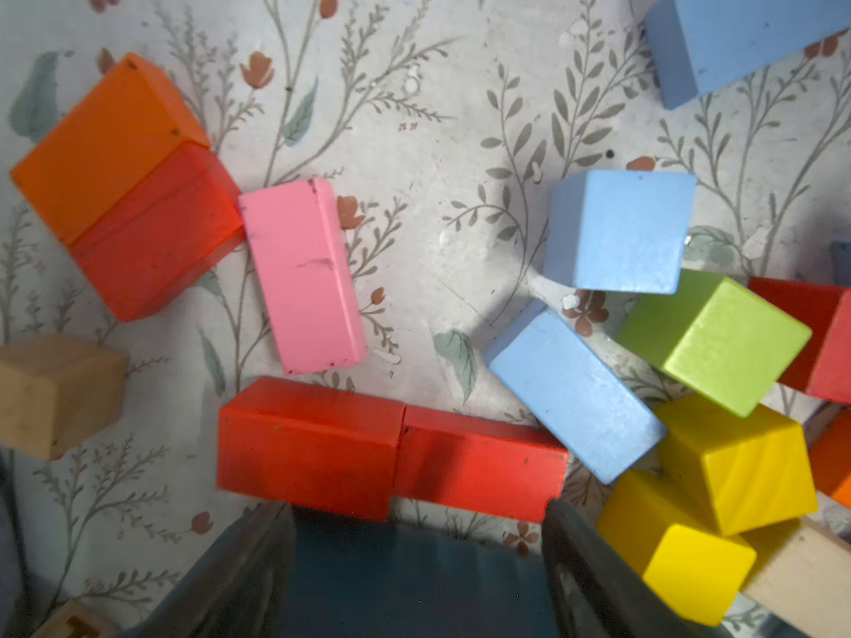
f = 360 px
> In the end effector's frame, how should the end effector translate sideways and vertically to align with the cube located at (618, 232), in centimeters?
right 5.3 cm, then up 6.3 cm
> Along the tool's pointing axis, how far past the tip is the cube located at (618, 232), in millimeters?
35 mm
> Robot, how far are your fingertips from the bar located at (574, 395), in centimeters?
5.9 cm
